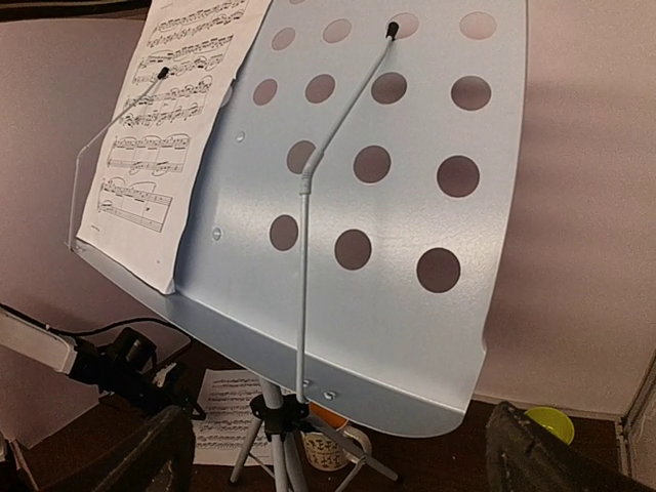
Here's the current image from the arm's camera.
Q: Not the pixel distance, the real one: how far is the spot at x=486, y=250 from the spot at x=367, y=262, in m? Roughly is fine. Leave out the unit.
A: 0.06
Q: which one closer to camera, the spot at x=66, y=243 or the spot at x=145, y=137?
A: spot at x=145, y=137
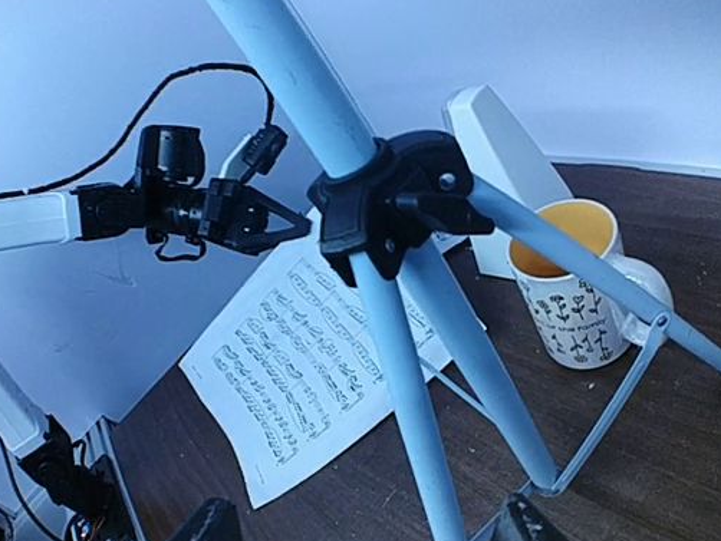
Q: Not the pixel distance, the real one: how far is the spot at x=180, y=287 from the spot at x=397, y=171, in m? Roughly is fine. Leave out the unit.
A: 0.72
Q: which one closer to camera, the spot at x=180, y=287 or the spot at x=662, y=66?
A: spot at x=662, y=66
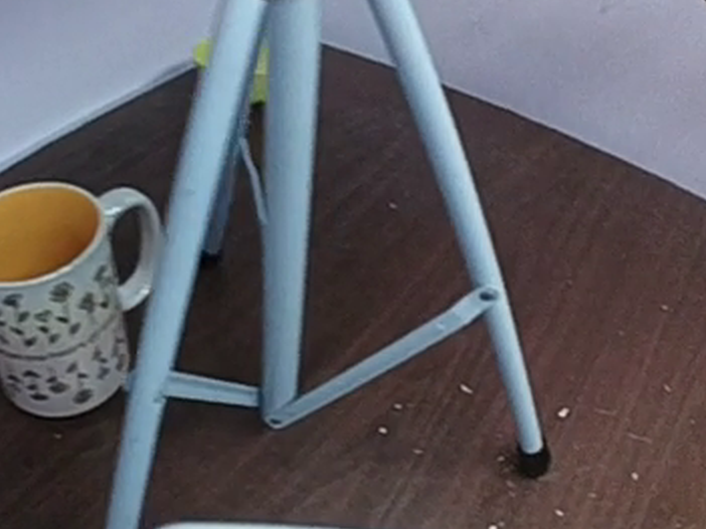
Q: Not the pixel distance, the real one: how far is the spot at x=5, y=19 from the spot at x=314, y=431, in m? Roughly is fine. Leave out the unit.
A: 0.46
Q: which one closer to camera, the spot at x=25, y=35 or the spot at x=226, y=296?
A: spot at x=226, y=296
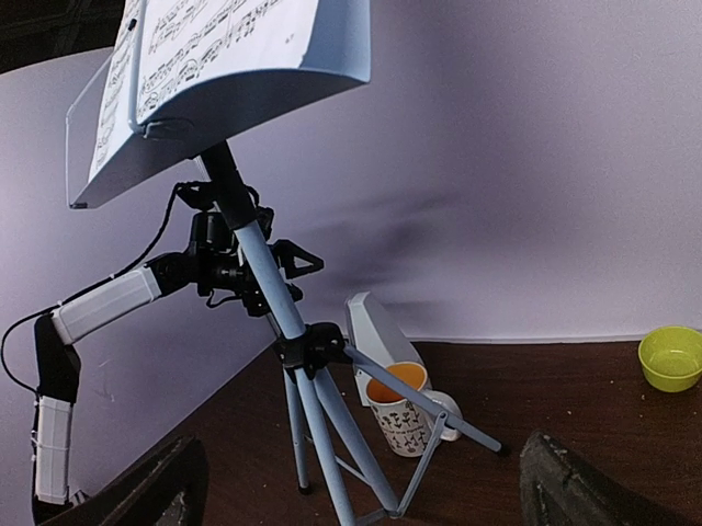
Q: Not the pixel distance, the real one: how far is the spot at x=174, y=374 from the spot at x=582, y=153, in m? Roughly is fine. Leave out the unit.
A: 0.97
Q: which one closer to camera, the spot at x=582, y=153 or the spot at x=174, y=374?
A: spot at x=582, y=153
